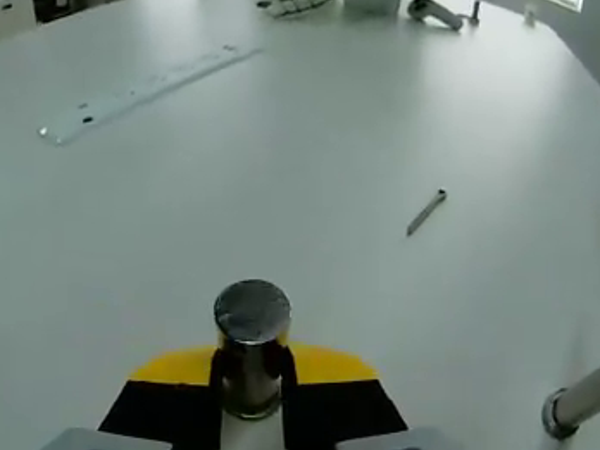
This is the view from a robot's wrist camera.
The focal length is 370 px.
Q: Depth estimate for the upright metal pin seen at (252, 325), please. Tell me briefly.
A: It's about 9.3 cm away.
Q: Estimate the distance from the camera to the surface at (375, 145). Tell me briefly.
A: 27.7 cm from the camera.
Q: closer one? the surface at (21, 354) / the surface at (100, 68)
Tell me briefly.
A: It's the surface at (21, 354).
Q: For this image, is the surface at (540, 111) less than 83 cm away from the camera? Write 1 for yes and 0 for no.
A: 1
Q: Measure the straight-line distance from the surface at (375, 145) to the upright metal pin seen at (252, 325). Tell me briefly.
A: The distance is about 21.5 cm.
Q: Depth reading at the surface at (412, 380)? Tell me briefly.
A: Maybe 14.6 cm.
